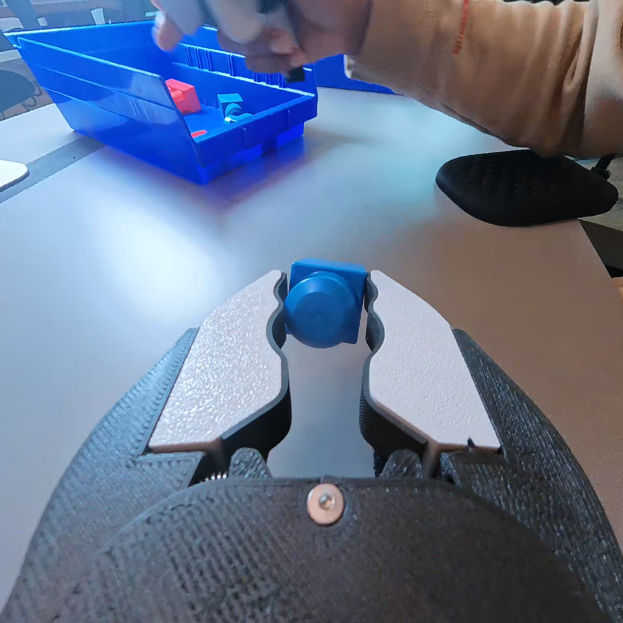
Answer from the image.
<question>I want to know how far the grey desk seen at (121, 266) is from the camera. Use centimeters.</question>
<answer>That's 25.1 cm.</answer>
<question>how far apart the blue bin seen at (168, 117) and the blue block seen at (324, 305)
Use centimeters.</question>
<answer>roughly 27.8 cm</answer>
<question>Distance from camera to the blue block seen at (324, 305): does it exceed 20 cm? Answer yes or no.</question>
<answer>No.</answer>
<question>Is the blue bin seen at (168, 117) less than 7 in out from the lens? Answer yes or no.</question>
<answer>No.</answer>
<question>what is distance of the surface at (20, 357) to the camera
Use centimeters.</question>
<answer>19.8 cm from the camera.</answer>
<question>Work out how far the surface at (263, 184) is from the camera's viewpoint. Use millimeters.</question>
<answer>Its depth is about 338 mm.</answer>
